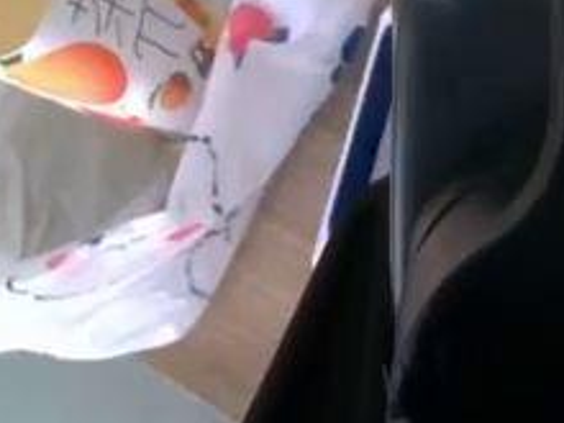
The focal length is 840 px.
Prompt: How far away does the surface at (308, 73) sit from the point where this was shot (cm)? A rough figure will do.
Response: 34cm

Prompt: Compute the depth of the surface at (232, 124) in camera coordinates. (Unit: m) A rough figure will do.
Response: 0.33m

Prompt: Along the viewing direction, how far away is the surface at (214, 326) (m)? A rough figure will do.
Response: 0.40m

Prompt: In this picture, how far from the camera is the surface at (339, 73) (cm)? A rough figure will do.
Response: 35cm

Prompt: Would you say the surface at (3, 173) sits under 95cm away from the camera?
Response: yes

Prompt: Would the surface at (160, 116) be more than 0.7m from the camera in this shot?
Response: no

